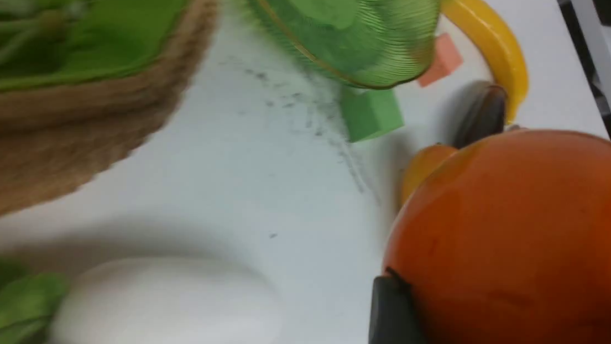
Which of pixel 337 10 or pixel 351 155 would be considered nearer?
pixel 337 10

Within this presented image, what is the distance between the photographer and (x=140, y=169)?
298mm

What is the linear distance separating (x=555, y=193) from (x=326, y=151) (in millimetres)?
310

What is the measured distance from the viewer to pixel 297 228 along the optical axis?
35.9cm

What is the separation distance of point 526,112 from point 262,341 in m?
0.510

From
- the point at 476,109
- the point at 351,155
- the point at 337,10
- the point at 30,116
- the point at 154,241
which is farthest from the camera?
the point at 476,109

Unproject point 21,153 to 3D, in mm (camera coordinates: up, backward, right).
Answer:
(6, -168, -95)

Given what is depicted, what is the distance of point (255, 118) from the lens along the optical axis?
1.195 ft

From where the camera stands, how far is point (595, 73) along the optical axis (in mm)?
796

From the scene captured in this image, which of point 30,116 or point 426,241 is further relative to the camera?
point 30,116

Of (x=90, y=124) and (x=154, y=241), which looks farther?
(x=154, y=241)

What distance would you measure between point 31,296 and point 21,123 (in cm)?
10.0

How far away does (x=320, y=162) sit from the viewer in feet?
1.293

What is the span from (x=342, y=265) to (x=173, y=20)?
0.236 metres

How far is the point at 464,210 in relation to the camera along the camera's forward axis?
3.91 inches

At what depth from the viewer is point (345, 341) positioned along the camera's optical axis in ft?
1.179

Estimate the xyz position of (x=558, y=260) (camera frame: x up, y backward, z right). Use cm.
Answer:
(-1.6, -8.7, 4.4)

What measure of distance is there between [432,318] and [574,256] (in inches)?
1.10

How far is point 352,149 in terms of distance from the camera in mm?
421

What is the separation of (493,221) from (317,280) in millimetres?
273

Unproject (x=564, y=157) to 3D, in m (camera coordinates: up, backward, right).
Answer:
(0.003, -0.098, 0.050)

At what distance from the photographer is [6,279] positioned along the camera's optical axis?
0.771ft

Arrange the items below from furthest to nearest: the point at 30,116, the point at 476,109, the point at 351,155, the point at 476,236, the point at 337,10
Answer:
the point at 476,109 → the point at 351,155 → the point at 337,10 → the point at 30,116 → the point at 476,236
